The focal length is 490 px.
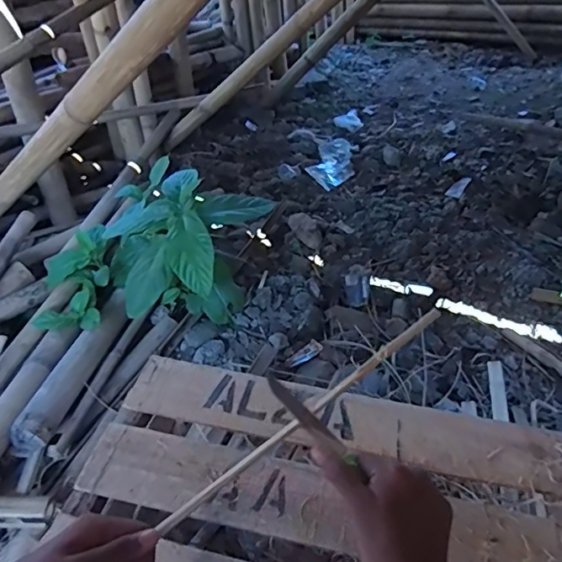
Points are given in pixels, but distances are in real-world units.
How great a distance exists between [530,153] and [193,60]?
1587 mm

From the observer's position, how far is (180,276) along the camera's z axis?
3.853 ft

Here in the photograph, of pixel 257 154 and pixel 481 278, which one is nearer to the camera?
pixel 481 278

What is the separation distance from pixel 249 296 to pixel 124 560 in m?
1.148

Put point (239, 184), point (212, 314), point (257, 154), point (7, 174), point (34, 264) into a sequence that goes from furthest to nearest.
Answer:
point (257, 154) → point (239, 184) → point (34, 264) → point (212, 314) → point (7, 174)

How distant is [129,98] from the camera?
1.776m

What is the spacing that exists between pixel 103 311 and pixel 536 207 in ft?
4.850

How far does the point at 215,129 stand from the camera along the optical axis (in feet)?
8.447

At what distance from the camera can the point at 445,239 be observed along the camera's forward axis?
1.674 metres

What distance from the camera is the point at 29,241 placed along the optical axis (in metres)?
1.579

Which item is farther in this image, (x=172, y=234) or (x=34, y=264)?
(x=34, y=264)

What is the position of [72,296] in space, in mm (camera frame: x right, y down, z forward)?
(-526, 39, 1248)

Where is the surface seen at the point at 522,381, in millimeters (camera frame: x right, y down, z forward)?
(601, 251, 1234)

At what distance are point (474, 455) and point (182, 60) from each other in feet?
7.186

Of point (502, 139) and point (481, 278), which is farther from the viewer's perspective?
point (502, 139)

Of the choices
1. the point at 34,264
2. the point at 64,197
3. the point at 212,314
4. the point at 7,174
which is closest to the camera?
the point at 7,174

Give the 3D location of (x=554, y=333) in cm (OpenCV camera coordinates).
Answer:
(74.0, 14.2, 133.5)

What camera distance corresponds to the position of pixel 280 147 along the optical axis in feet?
7.549

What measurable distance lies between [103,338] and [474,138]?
1.977m

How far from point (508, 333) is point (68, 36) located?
72.15 inches

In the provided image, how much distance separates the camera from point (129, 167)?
5.718 feet

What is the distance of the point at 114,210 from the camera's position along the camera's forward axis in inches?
60.83

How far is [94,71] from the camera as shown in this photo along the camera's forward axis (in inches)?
32.98
